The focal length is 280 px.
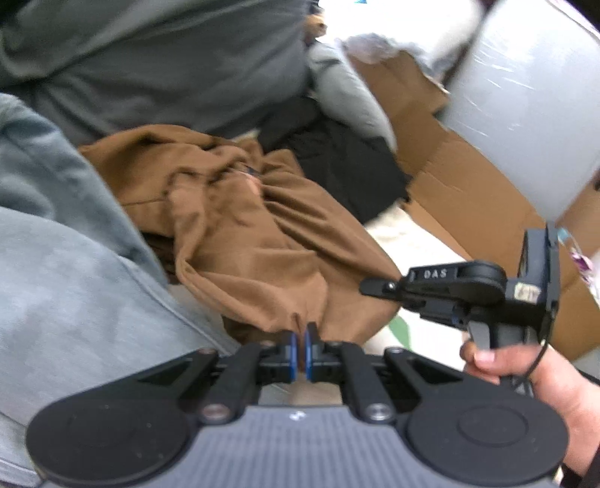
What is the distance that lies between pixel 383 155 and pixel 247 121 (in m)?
0.240

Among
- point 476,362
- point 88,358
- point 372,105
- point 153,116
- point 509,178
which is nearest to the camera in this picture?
point 88,358

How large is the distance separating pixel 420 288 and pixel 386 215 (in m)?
0.328

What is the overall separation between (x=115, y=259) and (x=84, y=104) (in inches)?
8.32

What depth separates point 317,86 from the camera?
1.396 ft

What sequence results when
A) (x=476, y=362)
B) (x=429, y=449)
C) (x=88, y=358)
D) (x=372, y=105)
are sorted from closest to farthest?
(x=429, y=449)
(x=88, y=358)
(x=476, y=362)
(x=372, y=105)

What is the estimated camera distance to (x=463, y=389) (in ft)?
0.202

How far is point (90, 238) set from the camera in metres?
0.157

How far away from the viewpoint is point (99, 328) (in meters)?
0.142

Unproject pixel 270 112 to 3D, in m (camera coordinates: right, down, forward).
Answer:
(-0.047, -0.255, 0.415)

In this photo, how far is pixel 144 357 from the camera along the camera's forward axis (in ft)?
0.519

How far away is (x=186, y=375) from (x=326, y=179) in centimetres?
39.1

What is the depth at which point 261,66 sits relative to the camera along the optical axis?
35.2 cm

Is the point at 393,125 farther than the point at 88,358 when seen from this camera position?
Yes

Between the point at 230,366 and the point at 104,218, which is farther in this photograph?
the point at 104,218

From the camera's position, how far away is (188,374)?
0.247 feet

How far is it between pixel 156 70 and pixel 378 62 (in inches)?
21.35

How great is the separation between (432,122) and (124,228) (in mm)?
681

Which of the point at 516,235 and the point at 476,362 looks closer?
the point at 476,362

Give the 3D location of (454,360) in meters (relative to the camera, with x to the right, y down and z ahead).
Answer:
(0.246, 0.150, 0.371)

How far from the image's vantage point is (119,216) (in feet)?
0.605

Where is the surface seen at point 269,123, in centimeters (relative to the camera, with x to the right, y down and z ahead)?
(-4.7, -23.1, 41.1)

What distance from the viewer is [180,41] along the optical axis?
24.2cm
